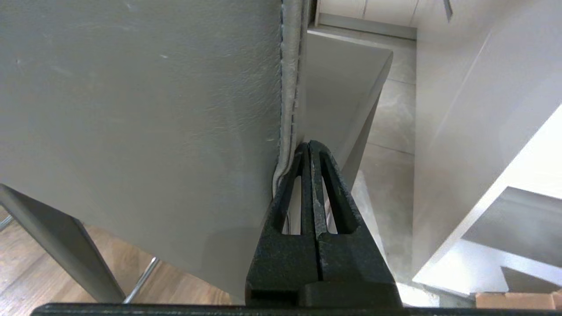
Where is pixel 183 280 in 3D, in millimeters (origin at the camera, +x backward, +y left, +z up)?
(-720, 259, -304)

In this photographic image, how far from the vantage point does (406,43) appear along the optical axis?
186.0cm

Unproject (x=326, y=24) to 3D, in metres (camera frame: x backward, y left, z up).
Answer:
(-1.952, -0.292, 0.960)

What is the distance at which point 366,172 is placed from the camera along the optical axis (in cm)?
100.8

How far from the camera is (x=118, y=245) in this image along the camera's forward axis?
0.789 metres

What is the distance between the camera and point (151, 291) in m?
0.698

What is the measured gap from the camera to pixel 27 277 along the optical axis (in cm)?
70.9

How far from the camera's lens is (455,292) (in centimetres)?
67.8

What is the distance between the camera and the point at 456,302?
2.223 ft

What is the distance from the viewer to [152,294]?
692 millimetres

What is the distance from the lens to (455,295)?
2.224 feet
